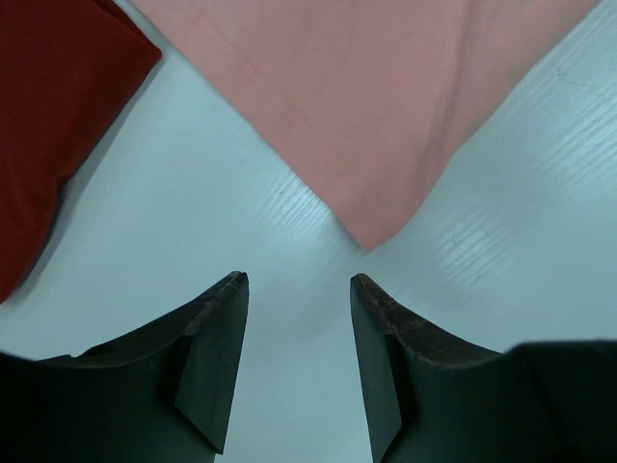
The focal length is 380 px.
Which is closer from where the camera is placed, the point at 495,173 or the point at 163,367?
the point at 163,367

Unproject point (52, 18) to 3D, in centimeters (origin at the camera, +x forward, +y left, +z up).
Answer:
(20.7, 14.3, 12.1)

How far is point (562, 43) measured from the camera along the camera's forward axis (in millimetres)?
179

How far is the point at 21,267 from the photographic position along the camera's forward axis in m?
0.260

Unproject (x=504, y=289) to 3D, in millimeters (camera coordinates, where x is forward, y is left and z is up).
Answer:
(209, -108, -30)

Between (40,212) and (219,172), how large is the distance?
0.396ft

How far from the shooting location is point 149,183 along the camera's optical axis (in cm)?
24.5

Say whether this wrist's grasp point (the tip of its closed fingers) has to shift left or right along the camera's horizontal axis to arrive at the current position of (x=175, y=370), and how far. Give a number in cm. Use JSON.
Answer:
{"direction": "left", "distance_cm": 2.8}

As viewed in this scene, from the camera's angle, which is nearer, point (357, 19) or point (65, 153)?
point (357, 19)

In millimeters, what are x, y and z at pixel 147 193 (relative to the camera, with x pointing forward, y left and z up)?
(247, 108, 29)

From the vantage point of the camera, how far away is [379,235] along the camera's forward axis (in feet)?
0.705

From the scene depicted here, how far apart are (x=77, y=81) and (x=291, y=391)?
0.751ft

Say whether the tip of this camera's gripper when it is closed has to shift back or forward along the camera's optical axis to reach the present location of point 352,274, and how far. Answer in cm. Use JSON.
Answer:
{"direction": "forward", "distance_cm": 7.8}

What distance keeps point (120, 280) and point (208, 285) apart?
17.1cm

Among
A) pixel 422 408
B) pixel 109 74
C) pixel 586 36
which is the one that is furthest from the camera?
pixel 109 74

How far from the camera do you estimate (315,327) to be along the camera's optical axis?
240 mm

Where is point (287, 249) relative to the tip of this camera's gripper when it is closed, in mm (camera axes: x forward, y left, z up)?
(83, 9, 9)

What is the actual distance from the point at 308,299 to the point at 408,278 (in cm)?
6.2

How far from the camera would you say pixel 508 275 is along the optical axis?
20.7 centimetres

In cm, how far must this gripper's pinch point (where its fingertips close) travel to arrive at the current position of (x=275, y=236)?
8.6

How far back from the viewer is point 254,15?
0.680ft

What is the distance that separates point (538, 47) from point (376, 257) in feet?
0.434

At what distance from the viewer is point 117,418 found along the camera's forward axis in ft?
0.225

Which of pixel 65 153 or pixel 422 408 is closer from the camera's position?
pixel 422 408

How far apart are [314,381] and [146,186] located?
0.555 ft

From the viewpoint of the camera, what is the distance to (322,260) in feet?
0.753

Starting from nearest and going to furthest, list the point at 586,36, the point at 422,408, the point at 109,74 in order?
the point at 422,408, the point at 586,36, the point at 109,74
